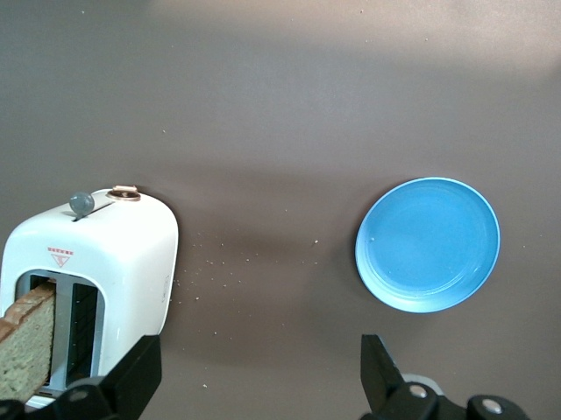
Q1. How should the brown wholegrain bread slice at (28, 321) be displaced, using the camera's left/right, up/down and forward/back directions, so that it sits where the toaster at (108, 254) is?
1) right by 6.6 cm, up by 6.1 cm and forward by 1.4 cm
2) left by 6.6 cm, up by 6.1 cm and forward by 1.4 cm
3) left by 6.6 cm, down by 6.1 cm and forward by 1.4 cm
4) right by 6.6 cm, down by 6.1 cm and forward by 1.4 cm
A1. 1

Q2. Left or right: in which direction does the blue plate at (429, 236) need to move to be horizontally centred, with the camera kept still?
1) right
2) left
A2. 2

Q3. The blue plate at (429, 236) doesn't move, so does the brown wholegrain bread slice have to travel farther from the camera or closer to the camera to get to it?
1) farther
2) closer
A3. 1

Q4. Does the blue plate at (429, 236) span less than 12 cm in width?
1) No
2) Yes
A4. 1

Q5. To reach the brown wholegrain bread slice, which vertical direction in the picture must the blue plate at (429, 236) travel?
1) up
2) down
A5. 2

